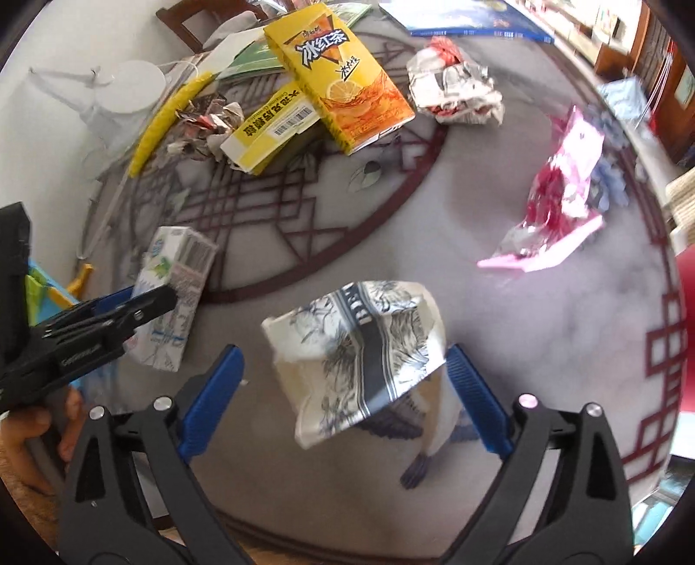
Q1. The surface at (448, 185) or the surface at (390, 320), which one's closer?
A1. That's the surface at (390, 320).

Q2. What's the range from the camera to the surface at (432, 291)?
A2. I'd estimate 6.3 in.

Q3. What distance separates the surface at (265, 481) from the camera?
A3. It's roughly 5.8 in from the lens.

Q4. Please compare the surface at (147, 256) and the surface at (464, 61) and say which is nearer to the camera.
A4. It's the surface at (464, 61).

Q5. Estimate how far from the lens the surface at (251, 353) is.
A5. Maybe 7.0 in.

